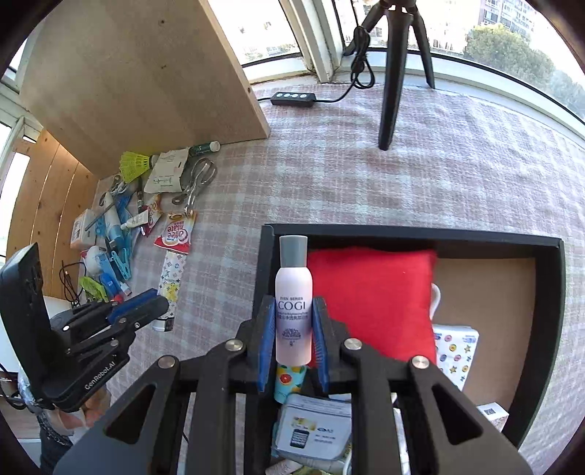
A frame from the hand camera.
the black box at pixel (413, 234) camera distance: 15.1 centimetres.
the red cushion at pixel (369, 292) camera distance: 14.7 centimetres.
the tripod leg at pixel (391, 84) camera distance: 15.4 centimetres.
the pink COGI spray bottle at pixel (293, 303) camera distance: 11.1 centimetres.
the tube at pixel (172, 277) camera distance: 26.4 centimetres.
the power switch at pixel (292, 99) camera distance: 25.0 centimetres.
